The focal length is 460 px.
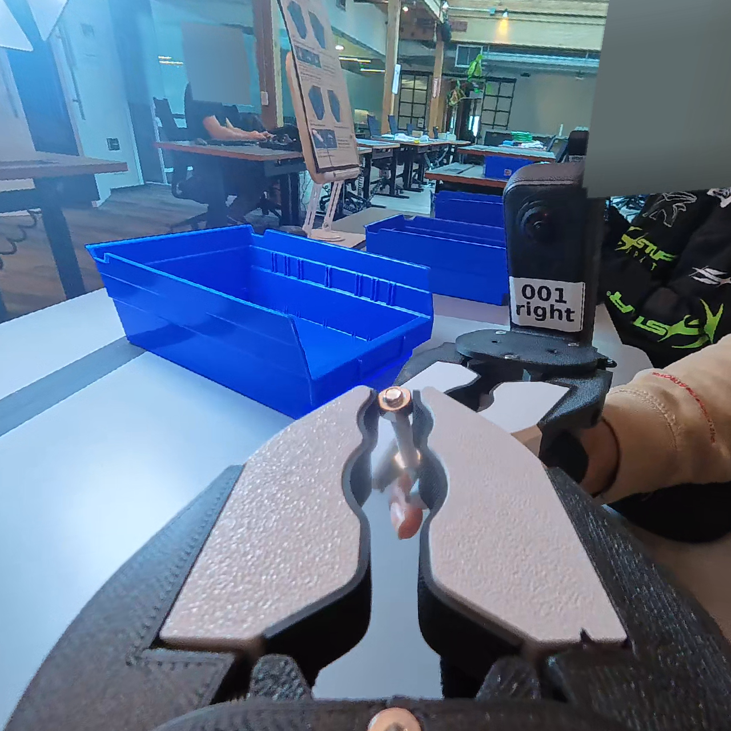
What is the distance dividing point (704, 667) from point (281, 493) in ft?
0.234

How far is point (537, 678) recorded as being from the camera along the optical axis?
5.4cm

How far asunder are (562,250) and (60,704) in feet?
0.768

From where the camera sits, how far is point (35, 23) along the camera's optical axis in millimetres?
555

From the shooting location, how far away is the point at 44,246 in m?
3.666

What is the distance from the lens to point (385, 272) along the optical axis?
542 millimetres

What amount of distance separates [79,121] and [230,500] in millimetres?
6197

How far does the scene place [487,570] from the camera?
0.225 feet

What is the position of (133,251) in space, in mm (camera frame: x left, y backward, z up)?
(245, -536, 115)

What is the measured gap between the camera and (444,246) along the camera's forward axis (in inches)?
32.93

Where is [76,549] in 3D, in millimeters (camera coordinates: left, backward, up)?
(171, -276, -113)

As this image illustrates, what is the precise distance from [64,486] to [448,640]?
1.128 ft

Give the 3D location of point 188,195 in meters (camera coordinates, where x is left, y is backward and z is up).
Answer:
(1.376, -3.991, 1.296)

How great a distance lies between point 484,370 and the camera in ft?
0.740

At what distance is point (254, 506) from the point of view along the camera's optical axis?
3.31 inches

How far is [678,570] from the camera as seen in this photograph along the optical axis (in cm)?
27.0
